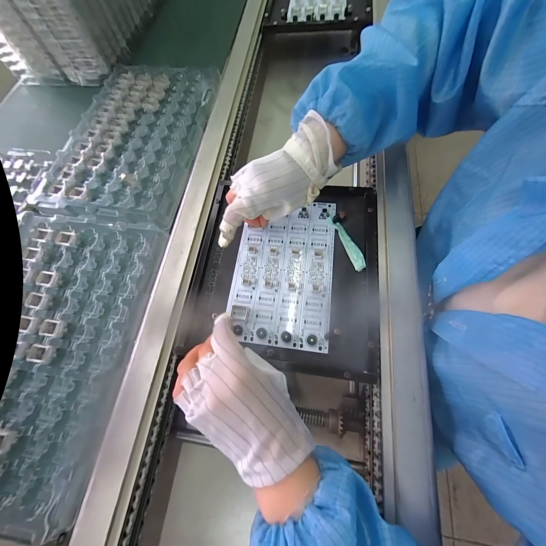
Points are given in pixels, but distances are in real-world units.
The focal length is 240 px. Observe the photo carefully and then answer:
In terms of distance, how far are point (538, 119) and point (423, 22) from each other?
15.1cm

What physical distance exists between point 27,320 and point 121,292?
0.373 feet

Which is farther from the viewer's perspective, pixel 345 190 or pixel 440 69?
pixel 345 190

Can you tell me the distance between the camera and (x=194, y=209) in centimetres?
35.6

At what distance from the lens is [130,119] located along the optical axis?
1.383ft

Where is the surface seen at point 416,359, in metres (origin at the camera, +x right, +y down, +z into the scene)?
(0.159, 0.096, 0.265)

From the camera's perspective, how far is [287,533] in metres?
0.17

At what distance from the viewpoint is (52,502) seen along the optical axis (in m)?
0.23

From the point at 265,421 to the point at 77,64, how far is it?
2.242 ft

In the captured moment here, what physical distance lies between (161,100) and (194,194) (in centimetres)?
22.6

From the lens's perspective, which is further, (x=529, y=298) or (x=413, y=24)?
(x=413, y=24)

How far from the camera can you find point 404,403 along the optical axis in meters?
0.24

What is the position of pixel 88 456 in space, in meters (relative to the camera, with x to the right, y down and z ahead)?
(-0.196, 0.195, 0.254)

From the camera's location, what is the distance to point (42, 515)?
0.743 feet

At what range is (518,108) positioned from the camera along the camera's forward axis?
0.20 meters

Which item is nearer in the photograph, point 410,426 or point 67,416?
point 410,426

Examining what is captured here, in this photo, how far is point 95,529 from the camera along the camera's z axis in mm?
231

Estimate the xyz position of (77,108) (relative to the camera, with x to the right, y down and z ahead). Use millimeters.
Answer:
(-391, -328, 476)

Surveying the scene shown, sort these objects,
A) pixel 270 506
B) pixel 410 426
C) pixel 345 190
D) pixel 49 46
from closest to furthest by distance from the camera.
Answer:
pixel 270 506
pixel 410 426
pixel 345 190
pixel 49 46

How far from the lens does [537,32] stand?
192 millimetres

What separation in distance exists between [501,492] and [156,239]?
1.393 feet

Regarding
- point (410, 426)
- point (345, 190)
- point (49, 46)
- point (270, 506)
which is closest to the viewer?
point (270, 506)

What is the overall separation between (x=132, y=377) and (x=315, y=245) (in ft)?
0.91
